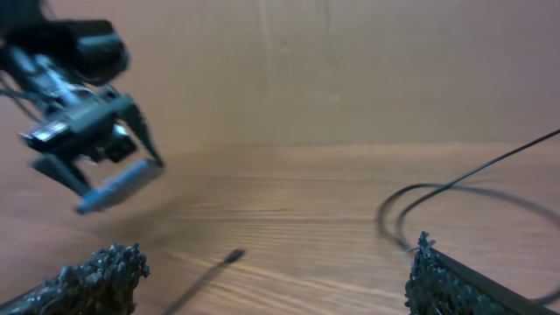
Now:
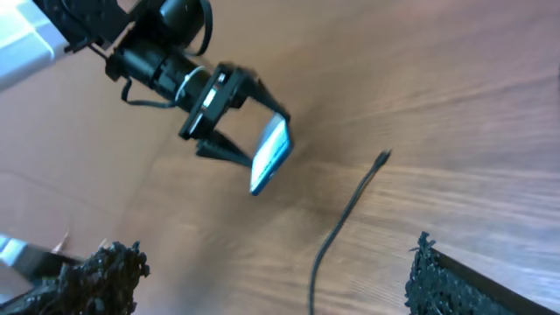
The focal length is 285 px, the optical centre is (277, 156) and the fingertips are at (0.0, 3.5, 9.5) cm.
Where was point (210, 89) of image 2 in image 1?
[88, 104]
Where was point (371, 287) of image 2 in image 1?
out of view
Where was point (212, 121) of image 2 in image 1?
[75, 135]
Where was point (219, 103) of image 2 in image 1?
[91, 118]
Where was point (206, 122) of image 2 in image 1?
[69, 136]
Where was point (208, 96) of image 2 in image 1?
[82, 110]
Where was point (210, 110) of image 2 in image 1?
[77, 122]
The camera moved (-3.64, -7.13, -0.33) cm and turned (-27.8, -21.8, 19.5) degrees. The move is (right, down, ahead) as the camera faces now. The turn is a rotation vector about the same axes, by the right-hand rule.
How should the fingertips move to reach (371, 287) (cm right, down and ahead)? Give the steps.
Match in image 1: out of view, so can't triangulate
Depth ≈ 30.8 cm
Right of the camera = (x - centre x) · depth / focal length = (371 - 277) · 30.8 / 285 = 10.2 cm
Down from the camera = (y - centre y) · depth / focal length = (287 - 156) · 30.8 / 285 = 14.2 cm
From the fingertips = (right, down, depth) - fingertips = (10.2, 14.2, 30.8) - (0.0, 3.5, 9.5) = (10.2, 10.7, 21.3) cm
Between the fingers? no
